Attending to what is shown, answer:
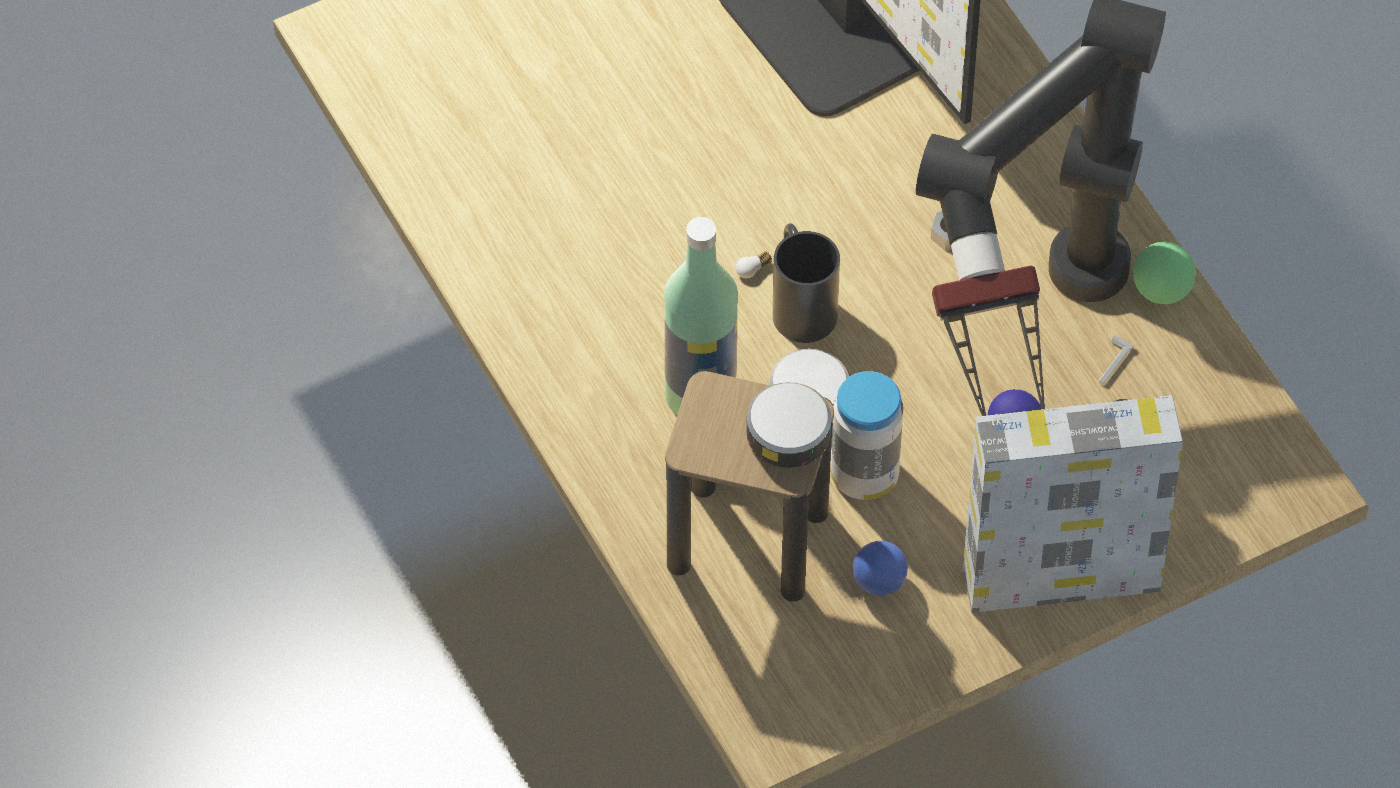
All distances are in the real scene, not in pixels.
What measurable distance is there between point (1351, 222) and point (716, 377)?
1.40m

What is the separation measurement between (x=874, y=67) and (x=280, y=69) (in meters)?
1.08

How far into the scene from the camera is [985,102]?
5587 millimetres

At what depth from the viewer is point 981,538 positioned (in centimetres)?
510.5

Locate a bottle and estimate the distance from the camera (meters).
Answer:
[699,315], 5.194 meters

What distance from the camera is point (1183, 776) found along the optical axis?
5.85 meters

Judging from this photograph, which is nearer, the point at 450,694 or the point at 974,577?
the point at 974,577

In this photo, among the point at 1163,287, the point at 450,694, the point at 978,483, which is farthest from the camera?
the point at 450,694

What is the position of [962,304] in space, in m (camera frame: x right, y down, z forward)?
(0.266, -0.091, 5.151)

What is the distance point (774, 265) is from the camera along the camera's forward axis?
17.515 feet

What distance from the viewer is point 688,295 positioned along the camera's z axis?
518.4cm

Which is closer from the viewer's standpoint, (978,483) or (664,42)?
(978,483)

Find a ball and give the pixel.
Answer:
[1164,272]

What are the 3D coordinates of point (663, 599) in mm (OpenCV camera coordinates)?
(-38, 212, 5235)

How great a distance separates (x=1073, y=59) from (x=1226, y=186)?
1.18m

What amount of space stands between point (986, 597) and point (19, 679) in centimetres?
130.4

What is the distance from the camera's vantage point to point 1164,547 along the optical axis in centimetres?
516.7

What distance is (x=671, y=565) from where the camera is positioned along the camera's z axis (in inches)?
206.27

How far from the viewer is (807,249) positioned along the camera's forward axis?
5.38 meters
